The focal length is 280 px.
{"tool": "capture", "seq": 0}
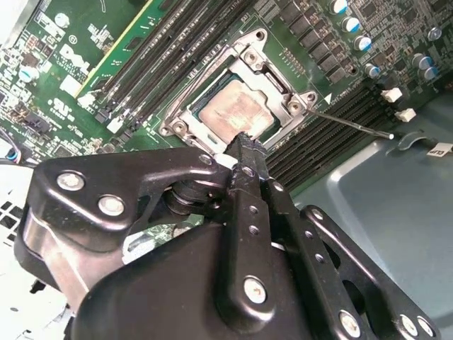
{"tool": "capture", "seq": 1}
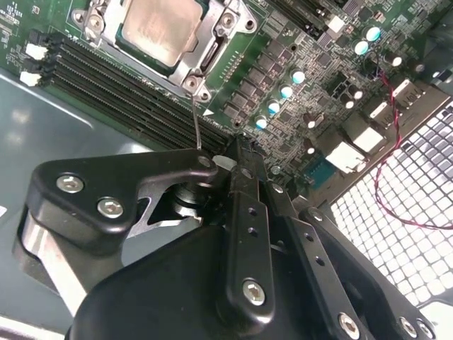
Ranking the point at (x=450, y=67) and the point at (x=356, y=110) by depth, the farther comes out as the point at (x=356, y=110).
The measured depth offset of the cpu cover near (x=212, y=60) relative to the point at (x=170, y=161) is 3.4 in.
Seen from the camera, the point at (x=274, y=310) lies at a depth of 2.4 in.
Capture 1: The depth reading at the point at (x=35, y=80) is 7.3 in.
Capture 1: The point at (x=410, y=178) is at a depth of 6.2 in.
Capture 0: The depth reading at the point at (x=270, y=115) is 7.8 in.
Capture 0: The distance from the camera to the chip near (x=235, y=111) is 7.7 in.
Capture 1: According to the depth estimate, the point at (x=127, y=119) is 8.5 in from the camera.
